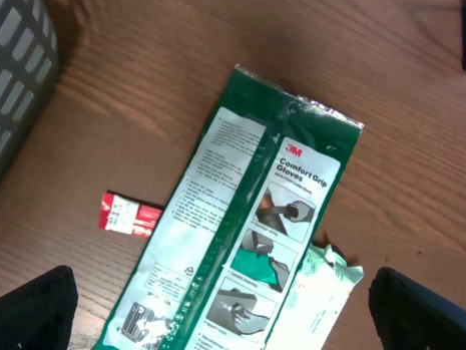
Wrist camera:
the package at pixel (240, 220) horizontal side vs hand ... right
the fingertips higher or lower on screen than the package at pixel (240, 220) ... lower
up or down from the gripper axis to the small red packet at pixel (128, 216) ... down
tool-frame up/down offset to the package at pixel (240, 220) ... down 9.8 cm
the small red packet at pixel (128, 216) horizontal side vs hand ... left
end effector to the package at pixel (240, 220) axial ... 17.5 cm
